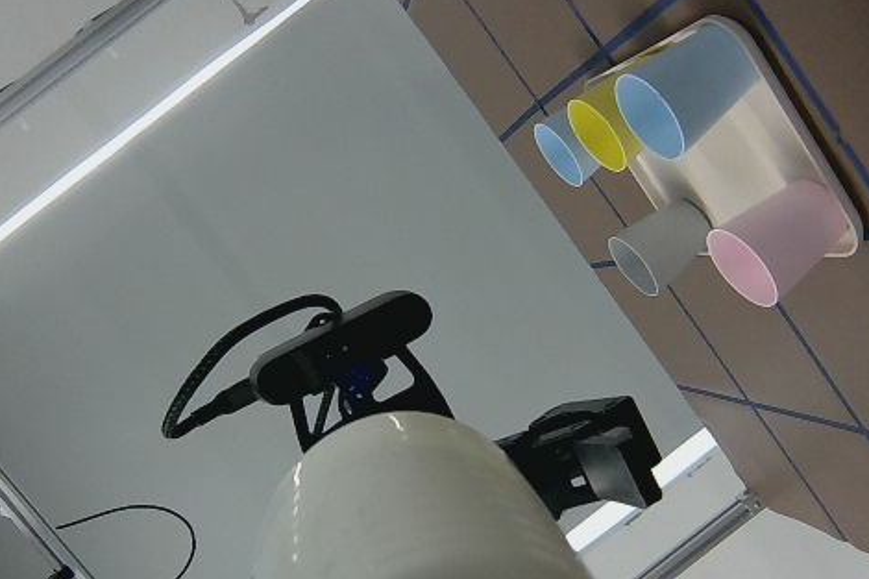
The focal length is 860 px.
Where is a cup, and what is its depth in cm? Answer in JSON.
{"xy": [777, 239], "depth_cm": 64.7}
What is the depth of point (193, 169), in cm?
231.3
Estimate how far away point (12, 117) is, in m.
1.207
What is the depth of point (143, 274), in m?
2.329
